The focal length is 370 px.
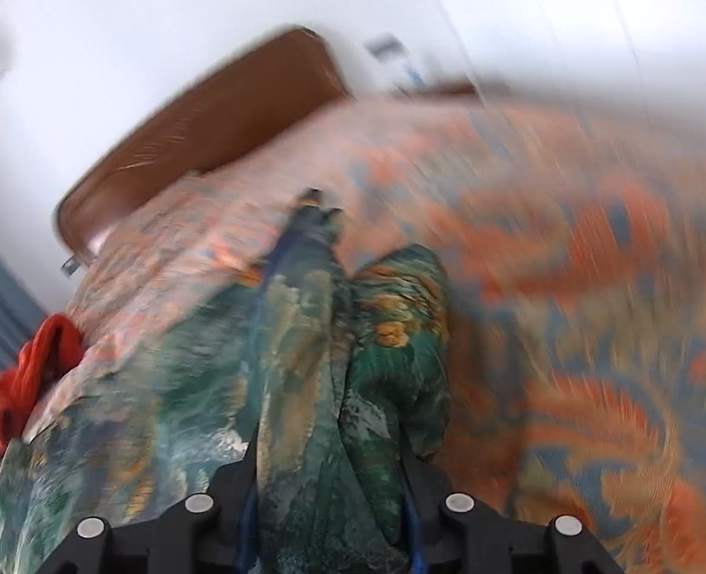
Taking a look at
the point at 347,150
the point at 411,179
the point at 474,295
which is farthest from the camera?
the point at 347,150

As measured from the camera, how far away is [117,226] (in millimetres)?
1689

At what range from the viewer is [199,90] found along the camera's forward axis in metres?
1.577

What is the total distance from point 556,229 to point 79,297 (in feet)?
5.856

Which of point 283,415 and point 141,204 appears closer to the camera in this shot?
point 283,415

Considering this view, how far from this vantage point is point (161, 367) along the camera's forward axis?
0.851 feet

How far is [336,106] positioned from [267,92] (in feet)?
1.187

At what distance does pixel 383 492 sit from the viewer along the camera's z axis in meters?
0.079

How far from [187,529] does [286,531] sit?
0.024m

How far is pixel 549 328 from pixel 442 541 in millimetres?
153

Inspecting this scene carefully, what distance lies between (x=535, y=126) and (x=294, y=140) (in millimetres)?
1175

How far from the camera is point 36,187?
1.579 m

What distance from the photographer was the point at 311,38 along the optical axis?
1.583 m

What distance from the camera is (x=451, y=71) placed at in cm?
190.5

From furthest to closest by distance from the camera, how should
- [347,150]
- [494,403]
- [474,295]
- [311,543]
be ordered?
1. [347,150]
2. [474,295]
3. [494,403]
4. [311,543]

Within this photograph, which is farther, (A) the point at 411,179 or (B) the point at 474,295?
(A) the point at 411,179

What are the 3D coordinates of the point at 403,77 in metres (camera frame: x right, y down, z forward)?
(0.303, -1.202, 1.869)

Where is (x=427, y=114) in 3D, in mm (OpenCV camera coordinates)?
(135, -312, 608)

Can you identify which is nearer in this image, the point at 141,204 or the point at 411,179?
the point at 411,179

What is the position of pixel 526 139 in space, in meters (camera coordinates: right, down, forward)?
(0.192, -0.167, 0.356)

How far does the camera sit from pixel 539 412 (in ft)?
0.493

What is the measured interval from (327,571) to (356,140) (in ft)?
2.498

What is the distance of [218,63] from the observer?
5.242ft
